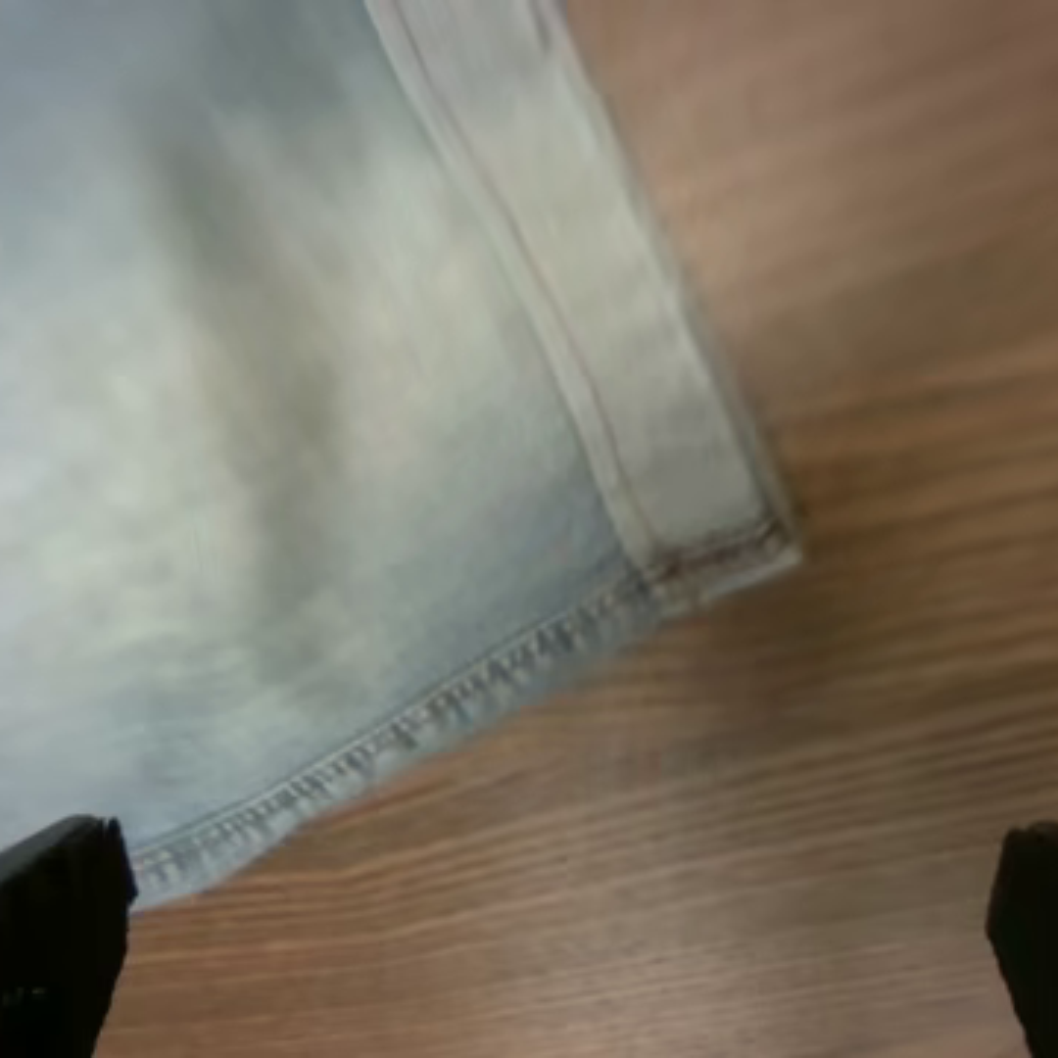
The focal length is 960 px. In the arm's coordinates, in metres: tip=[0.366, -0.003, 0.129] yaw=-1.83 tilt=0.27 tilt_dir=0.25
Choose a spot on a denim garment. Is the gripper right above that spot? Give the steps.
Denim garment: pixel (192, 445)
Going straight down, the gripper lands at: (640, 561)
Gap right in the image ≈ -0.115 m
Gap up in the image ≈ 0.025 m
Image right, in the arm's axes = (cos(yaw), sin(yaw)) = (cos(-1.83), sin(-1.83)) = (-0.256, -0.967)
Image up, in the arm's axes = (-sin(yaw), cos(yaw)) = (0.967, -0.256)
Move = gap right × image right + gap up × image up = -0.115 × (-0.256, -0.967) + 0.025 × (0.967, -0.256) = (0.054, 0.105) m
New position = tip + move = (0.366, -0.003) + (0.054, 0.105) = (0.420, 0.102) m
Length of the move = √(0.054² + 0.105²) = 0.118 m
Lined up (within 0.02 m)? 0.118 ≥ 0.02, so no
